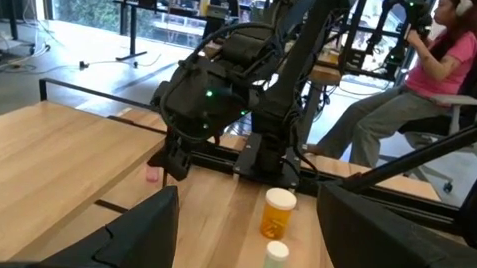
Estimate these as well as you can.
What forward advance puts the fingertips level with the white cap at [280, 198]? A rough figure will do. 32 cm
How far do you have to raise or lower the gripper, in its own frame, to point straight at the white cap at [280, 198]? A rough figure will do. Down by 18 cm
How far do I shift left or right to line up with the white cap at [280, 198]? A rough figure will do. Right by 8 cm
